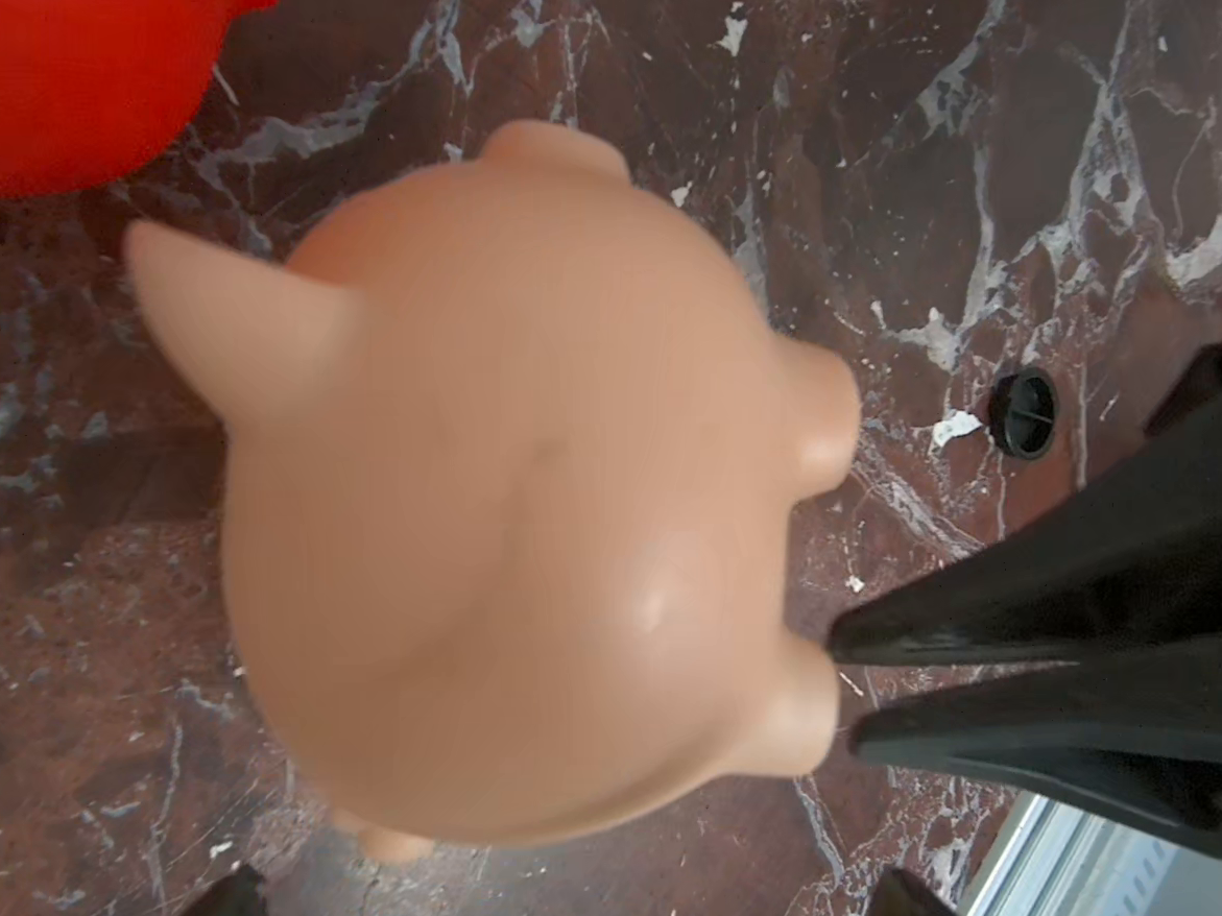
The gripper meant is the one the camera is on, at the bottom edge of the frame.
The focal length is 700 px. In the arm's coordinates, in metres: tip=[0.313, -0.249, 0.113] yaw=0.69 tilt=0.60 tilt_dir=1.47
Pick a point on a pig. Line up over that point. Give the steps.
Pig: at (507, 499)
Going straight down, the gripper lands at: (393, 694)
Error right in the picture ≈ -0.006 m (measured parallel to the ground, though from here the point appears right of the landing spot)
Error up in the picture ≈ 0.052 m
Picture right, in the arm's axes = (cos(yaw), sin(yaw)) = (cos(0.69), sin(0.69)) = (0.771, 0.637)
Picture up, in the arm's axes = (-sin(yaw), cos(yaw)) = (-0.637, 0.771)
Move = error right * picture right + error up * picture up = -0.006 * (0.771, 0.637) + 0.052 * (-0.637, 0.771) = (-0.038, 0.036) m
Goal = tip + move = (0.313, -0.249) + (-0.038, 0.036) = (0.275, -0.213) m
Length of the move = sqrt((-0.038)^2 + 0.036^2) = 0.052 m
Lined up before the move (within 0.02 m)? 0.052 >= 0.02, so no
